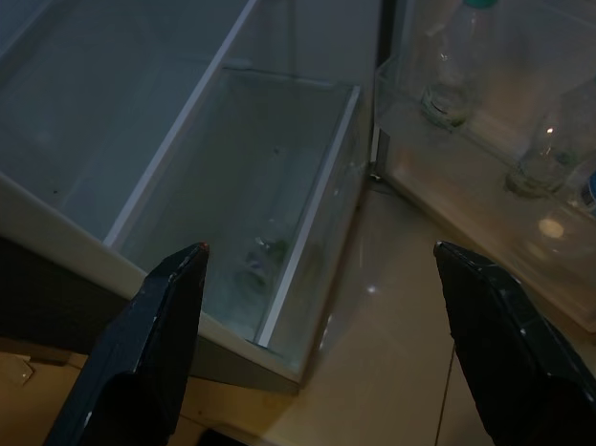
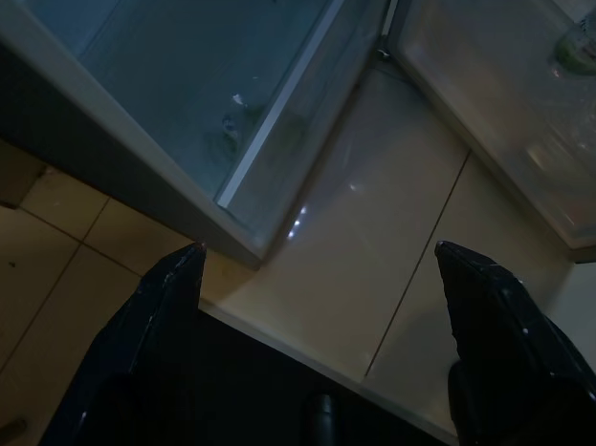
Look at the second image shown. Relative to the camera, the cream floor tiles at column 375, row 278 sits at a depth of 29.1 inches.
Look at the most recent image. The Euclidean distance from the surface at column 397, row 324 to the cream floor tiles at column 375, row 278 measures 3.7 inches.
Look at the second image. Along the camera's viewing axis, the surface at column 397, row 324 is 28.4 inches out.
